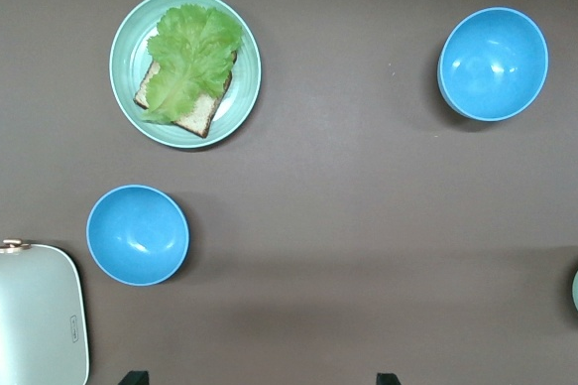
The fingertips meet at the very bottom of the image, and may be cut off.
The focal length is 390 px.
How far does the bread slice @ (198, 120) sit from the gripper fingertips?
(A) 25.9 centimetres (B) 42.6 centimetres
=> B
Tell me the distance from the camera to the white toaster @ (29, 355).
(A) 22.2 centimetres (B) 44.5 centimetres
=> B
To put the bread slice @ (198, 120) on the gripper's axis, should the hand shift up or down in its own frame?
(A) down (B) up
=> B
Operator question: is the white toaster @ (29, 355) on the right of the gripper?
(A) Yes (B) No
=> B
